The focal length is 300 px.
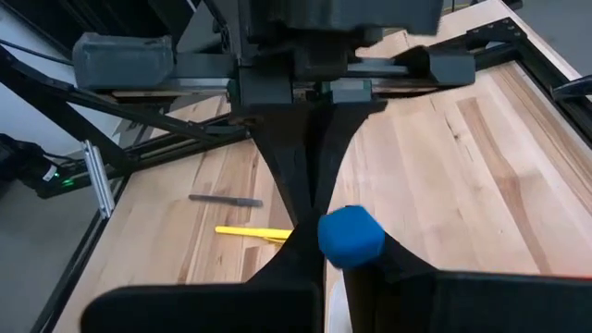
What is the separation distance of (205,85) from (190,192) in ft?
1.364

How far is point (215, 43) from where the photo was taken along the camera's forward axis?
0.753m

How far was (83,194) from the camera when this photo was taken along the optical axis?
0.666 m

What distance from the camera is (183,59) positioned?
12.5 cm

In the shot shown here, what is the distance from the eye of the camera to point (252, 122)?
0.449ft

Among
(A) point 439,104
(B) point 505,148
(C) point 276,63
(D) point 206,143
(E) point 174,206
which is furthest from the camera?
(D) point 206,143

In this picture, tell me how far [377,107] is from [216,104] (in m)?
0.585

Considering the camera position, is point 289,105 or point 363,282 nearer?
point 363,282

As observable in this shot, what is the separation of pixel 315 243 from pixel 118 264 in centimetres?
50.5

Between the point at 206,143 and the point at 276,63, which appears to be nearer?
the point at 276,63

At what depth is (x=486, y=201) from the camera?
31.0 cm

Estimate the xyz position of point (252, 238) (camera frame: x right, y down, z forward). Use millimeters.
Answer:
(-65, 96, 397)

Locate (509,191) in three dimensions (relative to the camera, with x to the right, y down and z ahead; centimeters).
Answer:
(21.4, 2.7, 30.7)

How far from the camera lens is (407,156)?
38.3 cm

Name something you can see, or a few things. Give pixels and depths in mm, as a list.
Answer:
- blue-tipped pen [351, 235]: 78 mm

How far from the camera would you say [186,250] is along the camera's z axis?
0.429 meters

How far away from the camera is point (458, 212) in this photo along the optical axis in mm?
314

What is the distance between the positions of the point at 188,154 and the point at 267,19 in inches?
20.13
